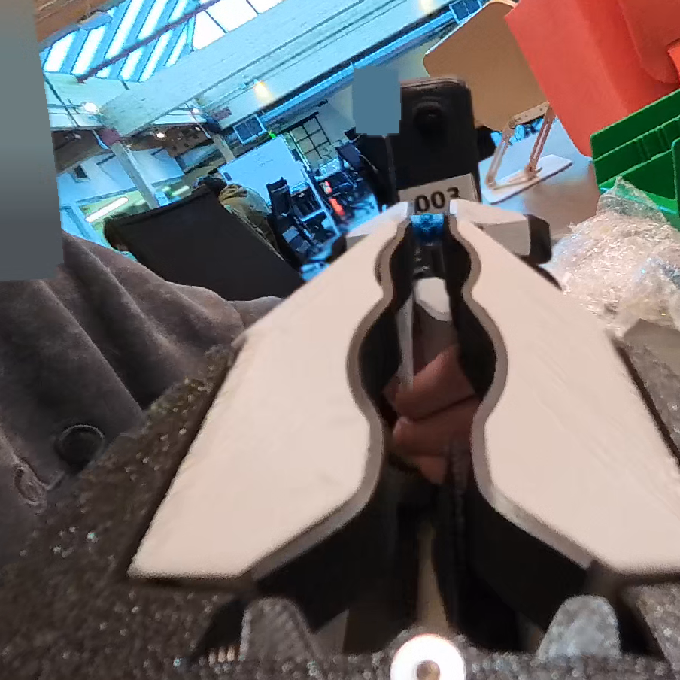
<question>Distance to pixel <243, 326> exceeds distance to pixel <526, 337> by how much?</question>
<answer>~37 centimetres.</answer>
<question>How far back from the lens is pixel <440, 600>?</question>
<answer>~29 centimetres.</answer>
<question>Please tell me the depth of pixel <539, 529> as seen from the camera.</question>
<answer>~7 centimetres.</answer>
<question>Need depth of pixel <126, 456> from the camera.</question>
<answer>~8 centimetres.</answer>
